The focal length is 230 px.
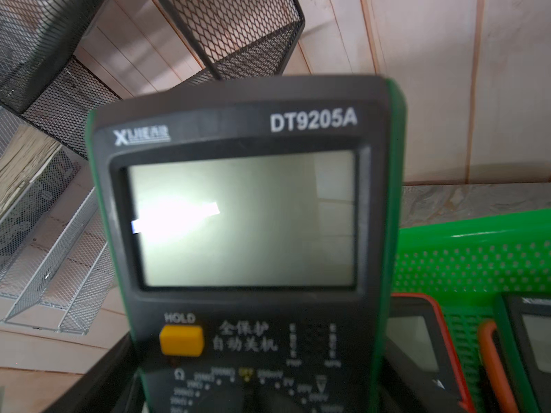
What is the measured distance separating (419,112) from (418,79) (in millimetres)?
40

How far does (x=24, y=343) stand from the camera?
1.198 feet

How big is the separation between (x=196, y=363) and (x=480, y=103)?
334mm

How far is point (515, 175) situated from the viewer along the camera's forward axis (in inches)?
12.09

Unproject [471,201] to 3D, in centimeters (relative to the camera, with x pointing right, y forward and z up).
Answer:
(23.3, 30.0, 0.6)

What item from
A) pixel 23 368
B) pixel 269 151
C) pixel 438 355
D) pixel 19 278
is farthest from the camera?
pixel 23 368

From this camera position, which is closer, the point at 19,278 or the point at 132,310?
the point at 132,310

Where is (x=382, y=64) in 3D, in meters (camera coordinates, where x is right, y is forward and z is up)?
(0.114, 0.259, 0.144)

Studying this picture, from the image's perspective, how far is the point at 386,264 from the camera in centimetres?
5.9

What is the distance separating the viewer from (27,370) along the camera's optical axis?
1.219ft

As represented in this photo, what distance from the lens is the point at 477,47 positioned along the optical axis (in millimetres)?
222

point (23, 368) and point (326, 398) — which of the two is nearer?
point (326, 398)

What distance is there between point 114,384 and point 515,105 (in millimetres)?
365

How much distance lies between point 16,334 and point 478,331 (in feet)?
2.089

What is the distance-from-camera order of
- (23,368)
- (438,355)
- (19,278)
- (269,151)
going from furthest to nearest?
1. (23,368)
2. (19,278)
3. (438,355)
4. (269,151)

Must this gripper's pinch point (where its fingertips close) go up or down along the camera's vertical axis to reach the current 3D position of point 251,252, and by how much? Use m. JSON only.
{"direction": "up", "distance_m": 0.038}

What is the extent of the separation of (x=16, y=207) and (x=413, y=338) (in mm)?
468

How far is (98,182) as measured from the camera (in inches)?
2.24

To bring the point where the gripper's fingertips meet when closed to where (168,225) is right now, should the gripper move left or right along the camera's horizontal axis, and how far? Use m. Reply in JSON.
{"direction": "left", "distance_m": 0.021}

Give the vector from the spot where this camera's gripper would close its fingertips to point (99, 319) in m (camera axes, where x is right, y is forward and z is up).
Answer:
(-0.361, 0.359, -0.172)

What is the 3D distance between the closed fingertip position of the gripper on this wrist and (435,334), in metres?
0.159

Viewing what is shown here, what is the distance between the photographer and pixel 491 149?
293 millimetres

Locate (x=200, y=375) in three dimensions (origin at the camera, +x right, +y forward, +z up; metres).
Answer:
(-0.021, 0.064, -0.045)

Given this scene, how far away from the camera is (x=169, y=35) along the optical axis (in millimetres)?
285

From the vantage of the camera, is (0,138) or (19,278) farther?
(19,278)

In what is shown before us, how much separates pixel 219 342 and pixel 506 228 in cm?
22.9

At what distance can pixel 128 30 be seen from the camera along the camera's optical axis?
29.2 centimetres
